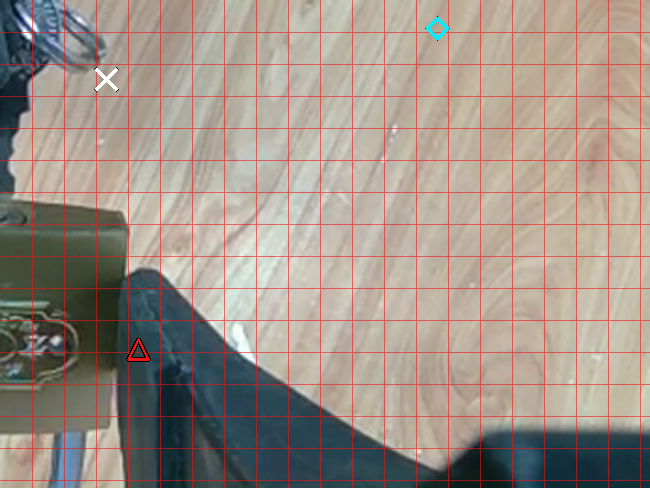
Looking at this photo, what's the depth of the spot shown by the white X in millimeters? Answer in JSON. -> {"result_mm": 324}
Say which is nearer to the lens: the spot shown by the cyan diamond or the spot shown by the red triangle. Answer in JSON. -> {"result": "spot shown by the red triangle"}
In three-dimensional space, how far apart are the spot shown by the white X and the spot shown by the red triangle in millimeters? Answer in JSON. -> {"result_mm": 220}
